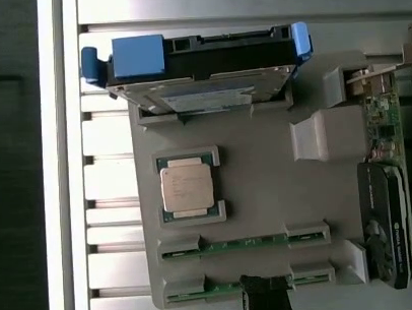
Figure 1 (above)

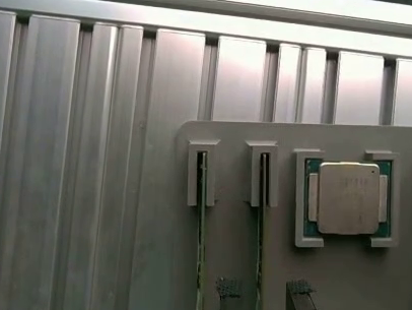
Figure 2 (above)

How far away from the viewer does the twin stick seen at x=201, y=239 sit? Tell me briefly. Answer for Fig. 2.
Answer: 23.2cm.
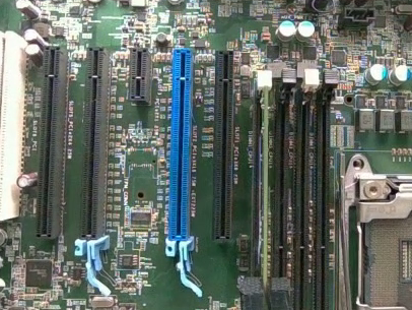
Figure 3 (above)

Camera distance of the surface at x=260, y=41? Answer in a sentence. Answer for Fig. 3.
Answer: It's 19.9cm away.
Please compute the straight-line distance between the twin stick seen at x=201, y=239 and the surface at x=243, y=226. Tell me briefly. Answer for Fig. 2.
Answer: Roughly 3.2cm.
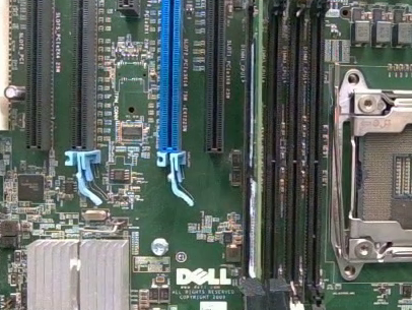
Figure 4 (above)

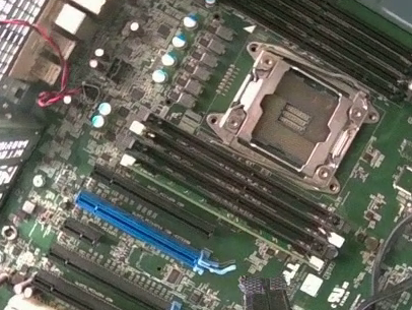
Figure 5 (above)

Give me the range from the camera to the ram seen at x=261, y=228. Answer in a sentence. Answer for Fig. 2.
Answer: It's roughly 23.3cm from the lens.
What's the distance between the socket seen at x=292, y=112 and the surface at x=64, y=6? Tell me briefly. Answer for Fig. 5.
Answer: Estimated: 15.8cm.
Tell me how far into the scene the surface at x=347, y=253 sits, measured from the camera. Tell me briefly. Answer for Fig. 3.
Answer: About 19.1cm from the camera.
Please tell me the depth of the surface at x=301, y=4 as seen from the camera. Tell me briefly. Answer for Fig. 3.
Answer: About 19.9cm from the camera.
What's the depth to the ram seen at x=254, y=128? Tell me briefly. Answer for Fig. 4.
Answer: Roughly 17.5cm from the viewpoint.
